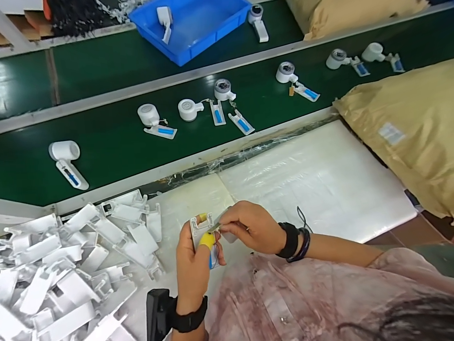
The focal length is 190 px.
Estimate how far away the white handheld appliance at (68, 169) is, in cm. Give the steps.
Edges: (68, 140), (81, 190)
Real span ~ 15.0 cm
Apparent span = sqrt((81 - 68)**2 + (190 - 140)**2) = 52 px
Depth = focal length * real span / apparent span = 190 * 15.0 / 52 = 54.8 cm
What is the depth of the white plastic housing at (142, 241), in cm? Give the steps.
Edges: (130, 224), (150, 254)
Real span ~ 9.7 cm
Apparent span = sqrt((150 - 130)**2 + (254 - 224)**2) = 36 px
Depth = focal length * real span / apparent span = 190 * 9.7 / 36 = 51.2 cm
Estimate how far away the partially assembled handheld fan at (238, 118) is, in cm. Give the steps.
Edges: (217, 79), (247, 135)
Real span ~ 21.9 cm
Apparent span = sqrt((247 - 217)**2 + (135 - 79)**2) = 64 px
Depth = focal length * real span / apparent span = 190 * 21.9 / 64 = 65.0 cm
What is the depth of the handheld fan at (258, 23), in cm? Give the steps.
Edges: (253, 4), (260, 42)
Real span ~ 16.5 cm
Apparent span = sqrt((260 - 253)**2 + (42 - 4)**2) = 39 px
Depth = focal length * real span / apparent span = 190 * 16.5 / 39 = 80.4 cm
